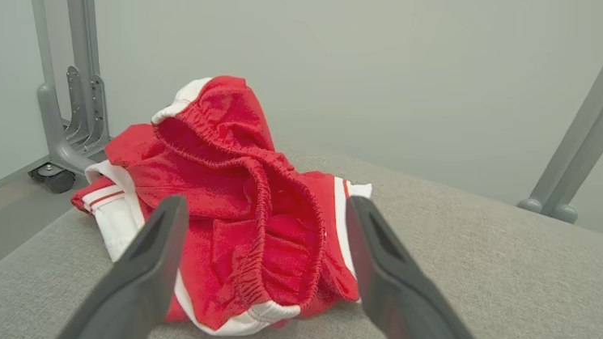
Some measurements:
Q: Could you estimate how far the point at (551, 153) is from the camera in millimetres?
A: 728
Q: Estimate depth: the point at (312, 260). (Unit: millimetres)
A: 255
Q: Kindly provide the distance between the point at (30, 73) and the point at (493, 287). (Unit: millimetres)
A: 881
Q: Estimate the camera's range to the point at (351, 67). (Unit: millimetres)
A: 758
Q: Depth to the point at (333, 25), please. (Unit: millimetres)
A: 733
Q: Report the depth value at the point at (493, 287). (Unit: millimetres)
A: 329
